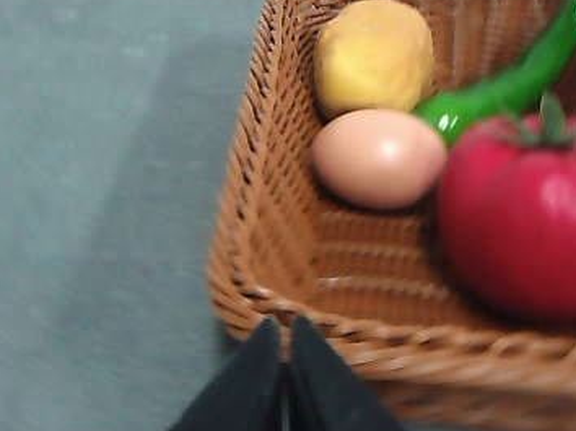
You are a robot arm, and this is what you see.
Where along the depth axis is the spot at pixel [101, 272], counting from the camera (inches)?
12.0 inches from the camera.
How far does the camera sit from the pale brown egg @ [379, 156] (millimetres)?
307 millimetres, roughly.
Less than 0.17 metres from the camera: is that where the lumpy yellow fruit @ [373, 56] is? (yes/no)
no
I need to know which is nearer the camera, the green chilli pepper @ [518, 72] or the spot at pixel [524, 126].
The spot at pixel [524, 126] is closer.
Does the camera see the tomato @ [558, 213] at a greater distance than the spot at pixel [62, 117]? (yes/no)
no
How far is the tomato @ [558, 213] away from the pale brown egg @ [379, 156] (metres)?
Looks like 0.087 metres.
